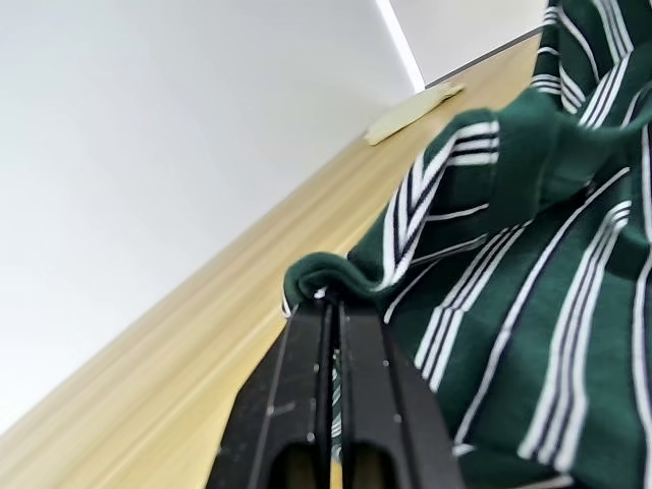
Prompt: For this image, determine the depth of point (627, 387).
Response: 109 mm

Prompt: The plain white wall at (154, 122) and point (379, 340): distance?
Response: 627 mm

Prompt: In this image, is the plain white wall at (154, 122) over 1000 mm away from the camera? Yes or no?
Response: no

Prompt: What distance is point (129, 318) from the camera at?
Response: 555 mm

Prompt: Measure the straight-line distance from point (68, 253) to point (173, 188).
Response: 193 mm

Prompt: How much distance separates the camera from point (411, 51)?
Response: 877 mm

